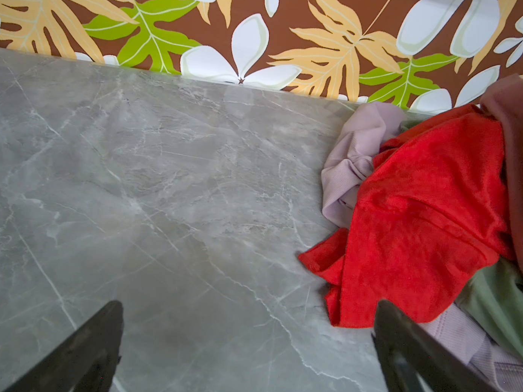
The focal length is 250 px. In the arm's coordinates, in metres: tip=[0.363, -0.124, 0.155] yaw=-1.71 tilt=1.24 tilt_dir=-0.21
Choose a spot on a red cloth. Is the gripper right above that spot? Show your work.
Red cloth: at (429, 226)
Going straight down, the gripper lands at: (208, 380)
Offset right in the picture ≈ 0.190 m
Offset up in the picture ≈ 0.101 m
Picture right, in the arm's axes = (cos(yaw), sin(yaw)) = (cos(-1.71), sin(-1.71)) = (-0.139, -0.990)
Picture up, in the arm's axes = (-sin(yaw), cos(yaw)) = (0.990, -0.139)
Move = offset right × picture right + offset up × picture up = 0.190 × (-0.139, -0.990) + 0.101 × (0.990, -0.139) = (0.074, -0.202) m
Goal = tip + move = (0.363, -0.124) + (0.074, -0.202) = (0.437, -0.326) m
Distance to move = √(0.074² + (-0.202)²) = 0.215 m
Lined up (within 0.02 m)? 0.215 ≥ 0.02, so no
